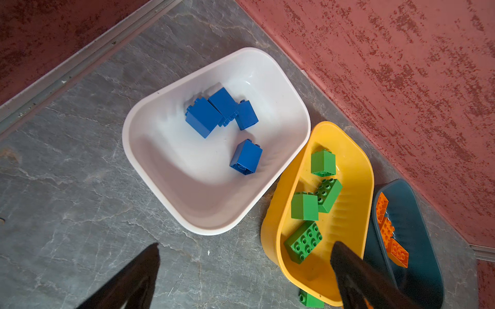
If this photo were mirrored side-to-side, on which side of centre would the yellow tub @ (343,225) be: left or right?
left
Sorting the image centre and the yellow tub @ (343,225) by x ascending, which comes first, the centre or the object?
the centre
